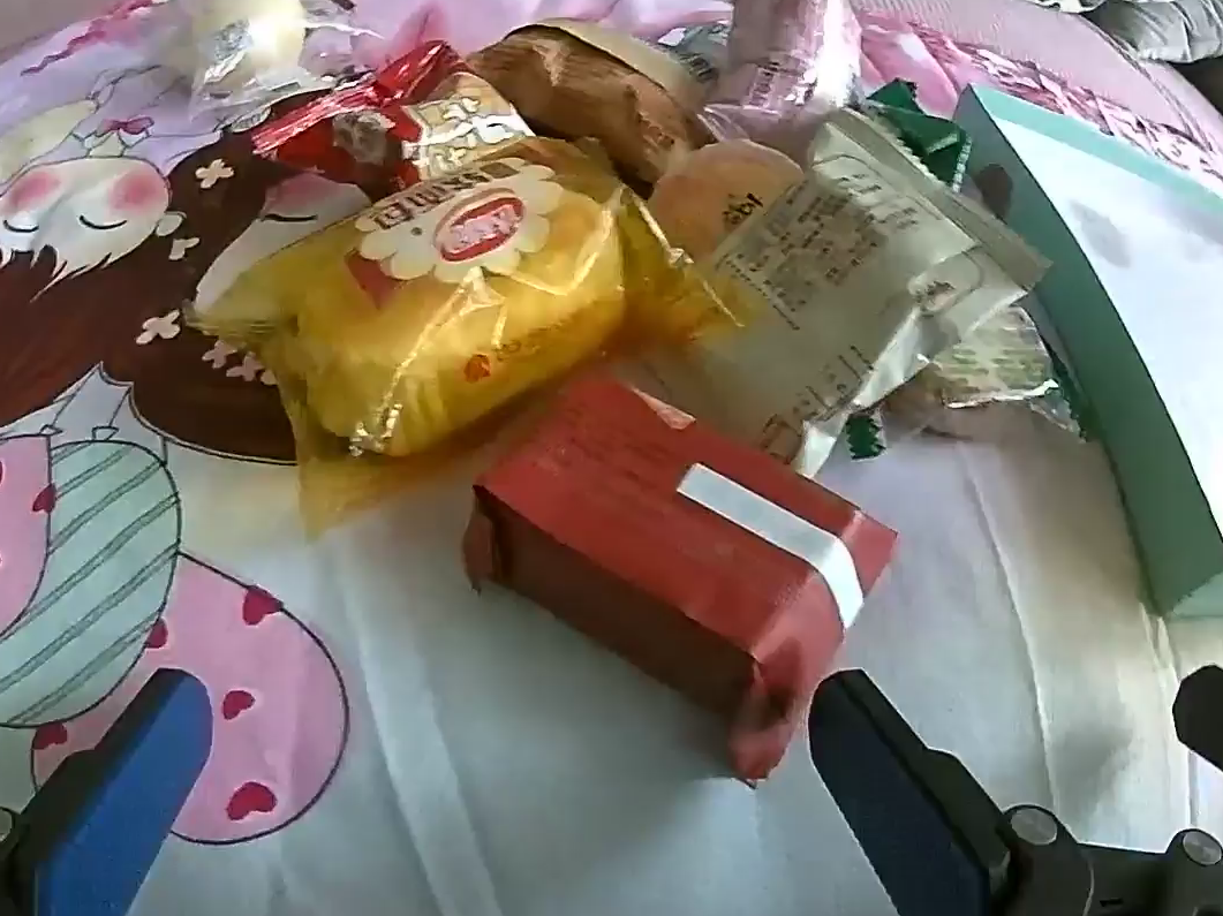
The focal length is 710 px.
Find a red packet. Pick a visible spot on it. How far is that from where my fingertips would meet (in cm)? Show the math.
Where the fingertips would meet: pixel (505, 658), depth ~ 13.1 cm
Red packet: pixel (654, 531), depth ~ 11.8 cm
Ahead = object depth - fingertip depth = 11.8 - 13.1 = -1.3 cm
Right of the fingertips ~ 2.5 cm
Down from the fingertips ~ -2.5 cm
Total distance = sqrt(ahead**2 + right**2 + down**2) = sqrt((-1.3)**2 + 2.5**2 + (-2.5)**2) = 3.8 cm
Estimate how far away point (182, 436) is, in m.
0.155
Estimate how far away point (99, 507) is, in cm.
14.3
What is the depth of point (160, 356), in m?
0.170
